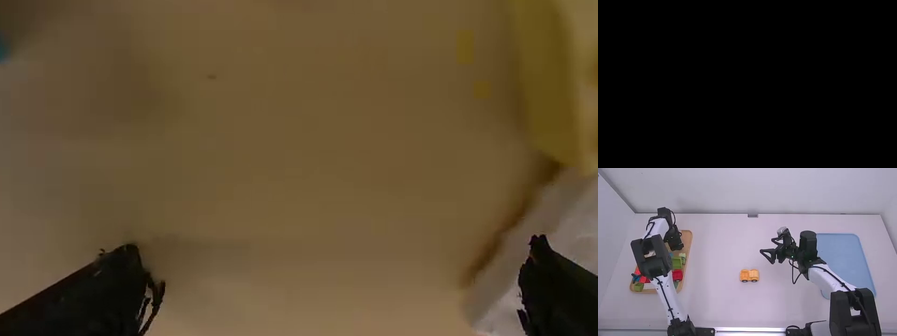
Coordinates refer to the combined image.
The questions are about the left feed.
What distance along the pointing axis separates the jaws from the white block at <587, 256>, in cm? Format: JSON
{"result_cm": 1.4}
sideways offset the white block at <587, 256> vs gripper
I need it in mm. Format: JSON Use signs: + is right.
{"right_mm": 69}
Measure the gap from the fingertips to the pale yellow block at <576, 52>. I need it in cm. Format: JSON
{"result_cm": 6.8}
